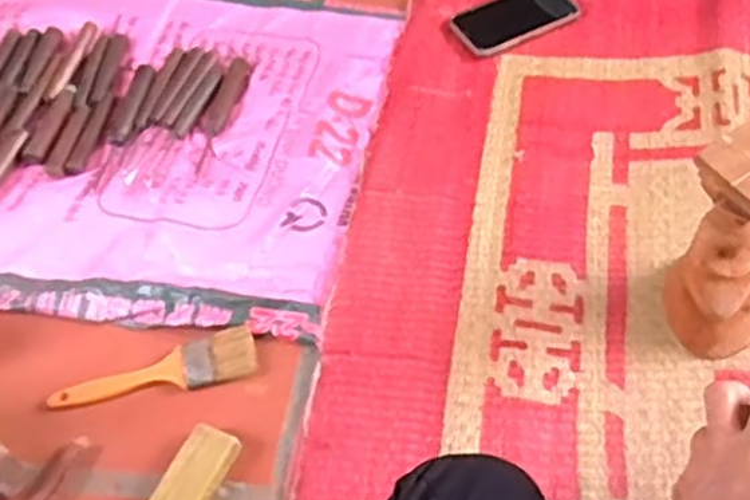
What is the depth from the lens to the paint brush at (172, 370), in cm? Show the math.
Opposite edges: (46, 408), (256, 347)
Real size parallel to the image plane ≈ 19.3 cm
Size in pixels = √((256 − 46)² + (408 − 347)²) = 219 px
Focal length ≈ 830 px
Distance = focal length × real size / size in pixels = 830 × 19.3 / 219 = 73.1 cm
